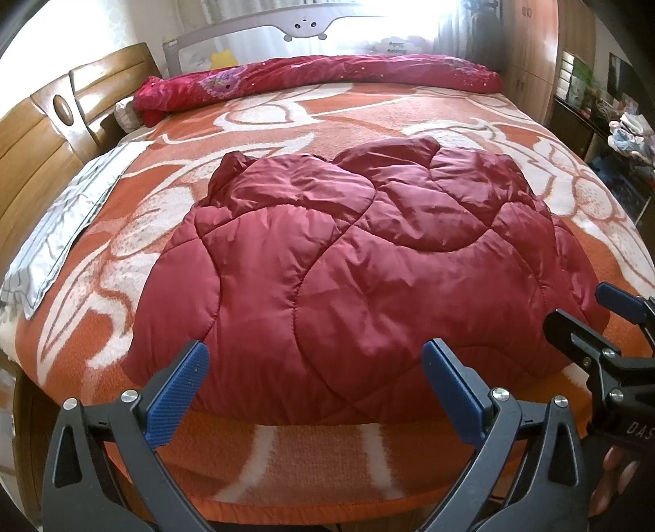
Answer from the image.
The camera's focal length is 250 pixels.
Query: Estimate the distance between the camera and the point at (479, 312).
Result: Approximately 14.2 centimeters.
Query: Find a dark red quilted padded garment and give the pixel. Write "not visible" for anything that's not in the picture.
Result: (361, 271)
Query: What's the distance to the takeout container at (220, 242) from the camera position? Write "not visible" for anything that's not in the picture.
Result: not visible
